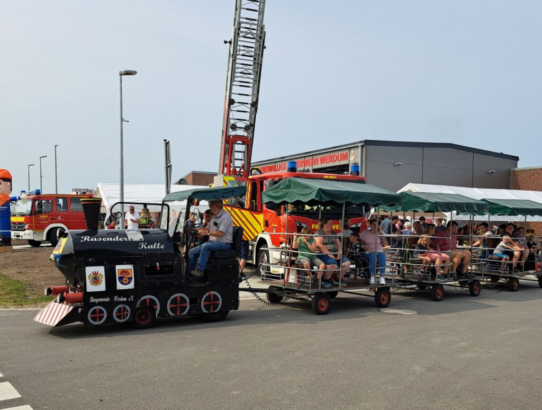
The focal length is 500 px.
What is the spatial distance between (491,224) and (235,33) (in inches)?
743

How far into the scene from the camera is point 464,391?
5309 millimetres

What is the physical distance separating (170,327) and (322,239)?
11.4ft

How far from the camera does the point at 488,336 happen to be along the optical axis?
800 centimetres

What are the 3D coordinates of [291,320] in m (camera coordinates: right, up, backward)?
(0.37, -2.07, -9.01)

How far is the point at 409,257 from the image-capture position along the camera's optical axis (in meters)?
12.8

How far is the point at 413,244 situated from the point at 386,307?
2795 millimetres

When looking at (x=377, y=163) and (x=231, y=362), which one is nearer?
(x=231, y=362)

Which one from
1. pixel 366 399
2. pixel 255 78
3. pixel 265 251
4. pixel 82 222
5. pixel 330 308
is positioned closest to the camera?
pixel 366 399

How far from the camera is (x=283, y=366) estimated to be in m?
6.03

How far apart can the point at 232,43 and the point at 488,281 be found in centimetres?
1277

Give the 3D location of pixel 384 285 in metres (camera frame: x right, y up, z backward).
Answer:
(2.40, -1.69, -10.58)

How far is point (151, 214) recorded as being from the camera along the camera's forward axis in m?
11.8

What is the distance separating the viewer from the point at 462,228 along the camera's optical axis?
15.6 m

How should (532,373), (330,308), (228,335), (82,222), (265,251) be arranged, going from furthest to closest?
(82,222)
(265,251)
(330,308)
(228,335)
(532,373)

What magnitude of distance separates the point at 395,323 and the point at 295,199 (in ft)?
10.1

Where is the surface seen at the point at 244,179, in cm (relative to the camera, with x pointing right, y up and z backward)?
(-81, 78, -1545)

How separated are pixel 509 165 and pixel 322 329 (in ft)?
102

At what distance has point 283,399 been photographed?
16.2 ft

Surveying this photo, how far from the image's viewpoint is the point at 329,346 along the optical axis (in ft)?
23.4

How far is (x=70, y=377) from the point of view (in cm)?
547

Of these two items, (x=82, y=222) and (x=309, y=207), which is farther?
(x=82, y=222)

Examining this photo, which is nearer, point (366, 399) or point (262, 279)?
point (366, 399)
